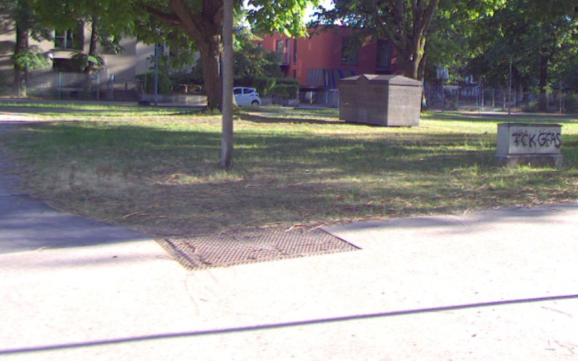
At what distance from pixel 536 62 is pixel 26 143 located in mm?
62915

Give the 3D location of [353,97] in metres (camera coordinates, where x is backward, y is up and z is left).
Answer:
(-22.00, 2.80, -2.29)

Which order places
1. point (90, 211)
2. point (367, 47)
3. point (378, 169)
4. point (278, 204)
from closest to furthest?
point (90, 211) → point (278, 204) → point (378, 169) → point (367, 47)

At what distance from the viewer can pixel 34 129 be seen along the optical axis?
1215 centimetres

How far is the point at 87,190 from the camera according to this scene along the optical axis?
23.4ft

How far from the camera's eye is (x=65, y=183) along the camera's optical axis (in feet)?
24.3

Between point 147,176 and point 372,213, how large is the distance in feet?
9.45

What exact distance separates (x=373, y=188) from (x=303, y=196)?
1.11 metres

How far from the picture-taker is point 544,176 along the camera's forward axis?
9541 millimetres

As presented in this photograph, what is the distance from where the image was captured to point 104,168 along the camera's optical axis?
8354mm

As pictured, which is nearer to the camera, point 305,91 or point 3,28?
point 3,28

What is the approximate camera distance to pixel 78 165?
850 centimetres

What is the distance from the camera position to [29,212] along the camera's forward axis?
616 centimetres

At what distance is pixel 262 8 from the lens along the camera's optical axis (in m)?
21.4

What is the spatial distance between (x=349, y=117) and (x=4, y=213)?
17062mm

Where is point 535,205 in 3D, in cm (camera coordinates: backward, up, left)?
(-751, -28, -294)

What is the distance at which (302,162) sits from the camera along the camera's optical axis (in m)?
9.63

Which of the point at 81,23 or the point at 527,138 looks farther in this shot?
the point at 81,23

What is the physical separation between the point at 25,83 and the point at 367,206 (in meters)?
44.5

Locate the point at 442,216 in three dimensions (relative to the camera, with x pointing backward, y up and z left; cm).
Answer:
(-679, -37, -165)

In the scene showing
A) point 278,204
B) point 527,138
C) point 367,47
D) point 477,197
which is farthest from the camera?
point 367,47

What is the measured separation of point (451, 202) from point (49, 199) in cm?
451

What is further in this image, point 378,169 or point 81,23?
point 81,23
